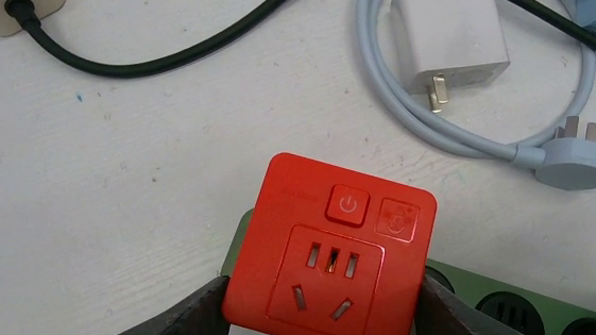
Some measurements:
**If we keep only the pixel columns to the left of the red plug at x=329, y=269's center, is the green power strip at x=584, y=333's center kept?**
no

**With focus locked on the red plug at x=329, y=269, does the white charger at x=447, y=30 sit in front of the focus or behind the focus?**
behind the focus

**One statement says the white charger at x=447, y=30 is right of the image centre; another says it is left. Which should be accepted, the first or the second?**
the first

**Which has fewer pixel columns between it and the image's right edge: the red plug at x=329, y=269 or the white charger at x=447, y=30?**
the white charger

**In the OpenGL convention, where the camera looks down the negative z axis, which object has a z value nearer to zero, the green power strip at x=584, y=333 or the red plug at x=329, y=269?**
the red plug

